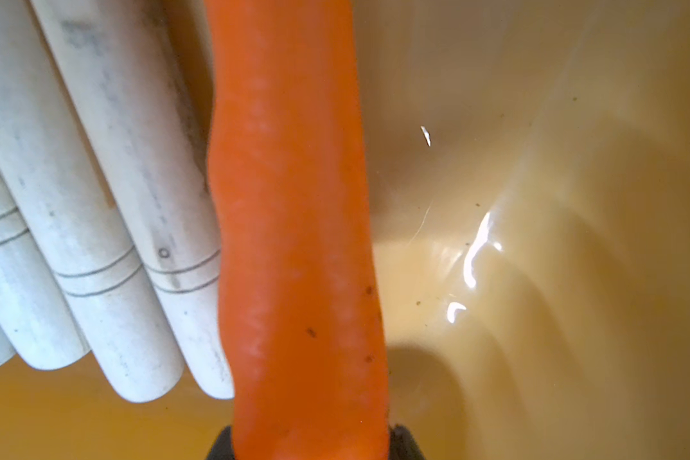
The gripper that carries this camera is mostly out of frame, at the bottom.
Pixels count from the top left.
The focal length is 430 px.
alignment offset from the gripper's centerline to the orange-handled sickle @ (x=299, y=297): left: 2 mm / up: 43 mm
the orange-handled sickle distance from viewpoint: 72 mm
